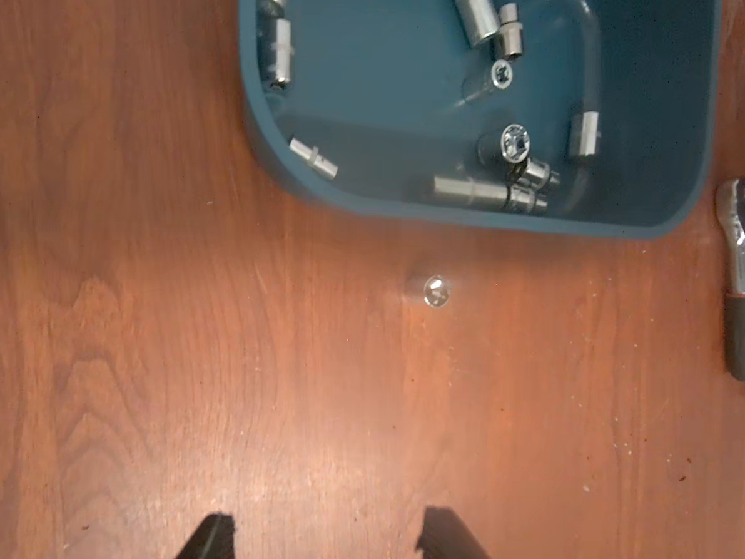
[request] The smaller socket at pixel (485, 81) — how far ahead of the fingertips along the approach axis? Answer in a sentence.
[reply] For the fingertips to be even with the smaller socket at pixel (485, 81), the arm must advance 0.19 meters.
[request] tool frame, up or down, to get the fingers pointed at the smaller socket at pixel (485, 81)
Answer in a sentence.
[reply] For pointing at the smaller socket at pixel (485, 81), the required vertical shift in the tool frame is up.
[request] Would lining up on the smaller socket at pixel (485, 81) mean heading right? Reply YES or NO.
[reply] YES
